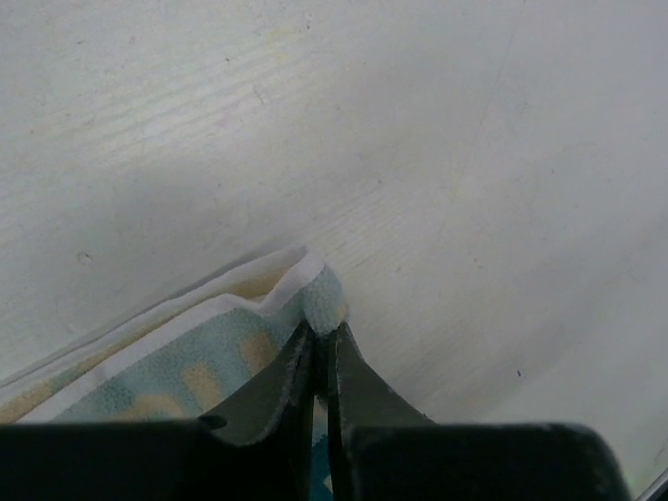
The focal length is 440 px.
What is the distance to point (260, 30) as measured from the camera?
6.71 inches

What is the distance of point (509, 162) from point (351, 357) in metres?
0.159

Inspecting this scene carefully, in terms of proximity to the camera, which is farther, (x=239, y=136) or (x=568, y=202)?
(x=568, y=202)

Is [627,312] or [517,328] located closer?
[517,328]

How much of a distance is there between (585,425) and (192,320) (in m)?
0.256

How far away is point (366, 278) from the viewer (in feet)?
0.668

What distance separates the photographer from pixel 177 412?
0.567 feet

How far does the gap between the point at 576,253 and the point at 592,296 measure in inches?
1.27

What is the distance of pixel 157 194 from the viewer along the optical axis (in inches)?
6.59

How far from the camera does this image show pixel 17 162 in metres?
0.151

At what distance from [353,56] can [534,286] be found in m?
0.155

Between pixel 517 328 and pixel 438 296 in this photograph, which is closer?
pixel 438 296

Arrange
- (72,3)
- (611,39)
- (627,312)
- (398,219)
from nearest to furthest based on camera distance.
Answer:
(72,3) → (398,219) → (611,39) → (627,312)

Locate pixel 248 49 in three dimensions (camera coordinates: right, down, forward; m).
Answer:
(-0.032, -0.077, 0.170)

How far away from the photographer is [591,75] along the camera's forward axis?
23.1 centimetres

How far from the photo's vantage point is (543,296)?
0.244m

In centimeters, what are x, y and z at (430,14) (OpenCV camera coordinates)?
(4.3, -10.5, 19.3)

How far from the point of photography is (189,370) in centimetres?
17.2

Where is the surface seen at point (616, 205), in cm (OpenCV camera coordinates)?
(16.7, -2.6, 25.3)

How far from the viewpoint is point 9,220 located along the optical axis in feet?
0.501

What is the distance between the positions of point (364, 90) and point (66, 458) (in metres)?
0.180

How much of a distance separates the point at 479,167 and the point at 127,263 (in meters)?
0.163

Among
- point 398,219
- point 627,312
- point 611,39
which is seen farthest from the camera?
point 627,312
